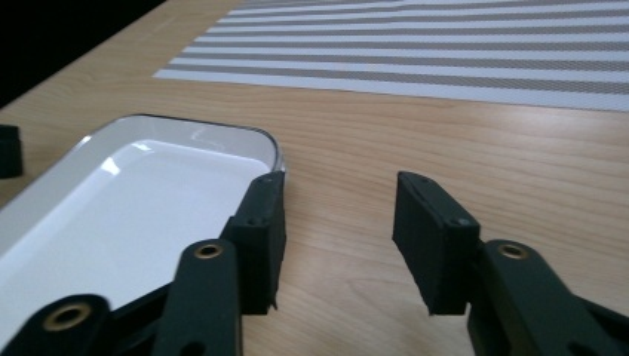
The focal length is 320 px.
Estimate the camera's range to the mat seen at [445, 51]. 0.242 metres.
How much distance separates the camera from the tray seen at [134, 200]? Depth: 0.199 metres.
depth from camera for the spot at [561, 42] It's roughly 0.218 metres from the lens.
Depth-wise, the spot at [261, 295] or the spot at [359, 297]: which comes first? I'd say the spot at [261, 295].
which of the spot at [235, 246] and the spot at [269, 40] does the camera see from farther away The spot at [269, 40] is the farther one.
